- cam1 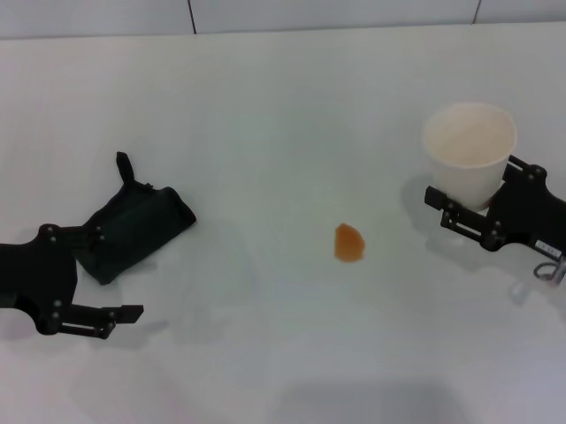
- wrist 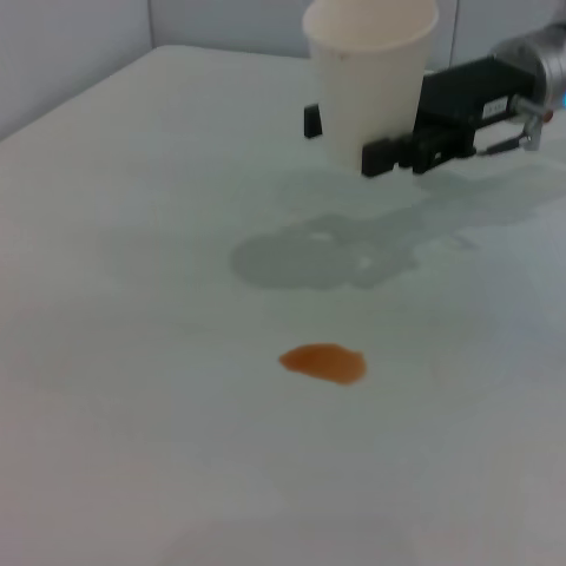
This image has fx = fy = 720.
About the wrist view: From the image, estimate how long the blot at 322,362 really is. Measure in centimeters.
Approx. 5 centimetres.
